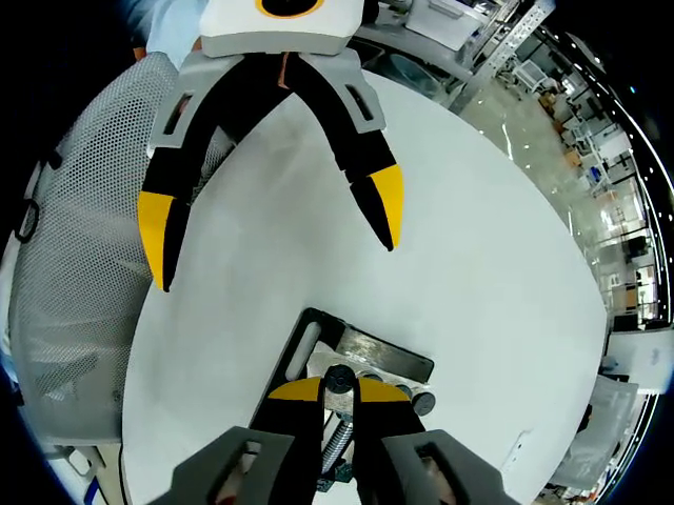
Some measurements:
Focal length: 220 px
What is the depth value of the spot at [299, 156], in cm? 21.1 cm
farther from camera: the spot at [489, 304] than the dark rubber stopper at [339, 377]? yes
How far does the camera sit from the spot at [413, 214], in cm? 22.0 cm
